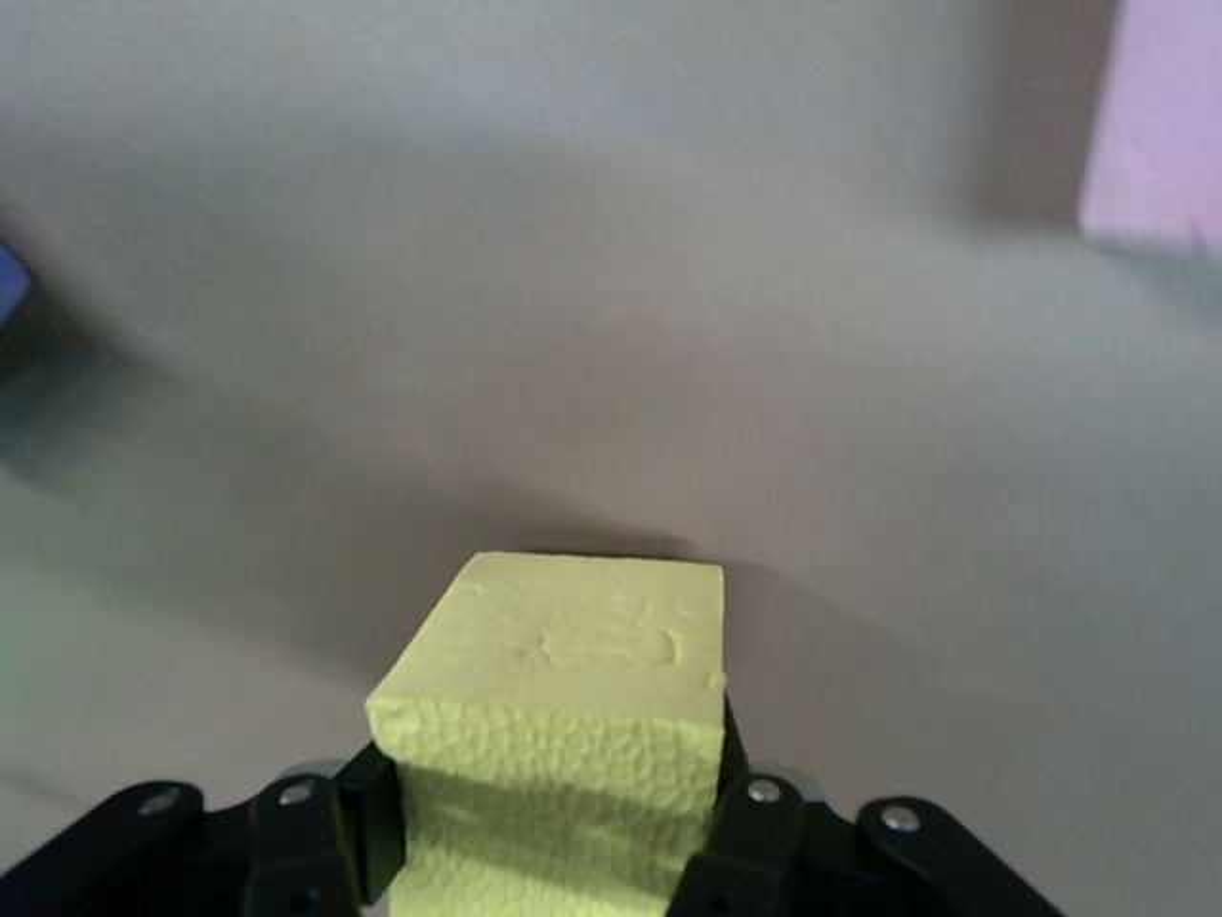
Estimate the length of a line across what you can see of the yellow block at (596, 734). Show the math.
Actual size ≈ 5.8 cm
Edge pixels: (373, 734), (722, 734)
Size in pixels = 722 - 373 = 349 px
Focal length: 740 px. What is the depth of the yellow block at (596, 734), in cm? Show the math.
Distance from the camera = focal length · actual size / size in pixels = 740 · 5.8 / 349 = 12.3 cm
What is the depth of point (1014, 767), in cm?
19.1
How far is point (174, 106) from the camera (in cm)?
16.3
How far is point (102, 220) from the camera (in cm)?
17.6
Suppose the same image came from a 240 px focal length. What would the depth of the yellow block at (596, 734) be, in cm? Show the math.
Distance from the camera = focal length · actual size / size in pixels = 240 · 5.8 / 349 = 4.0 cm
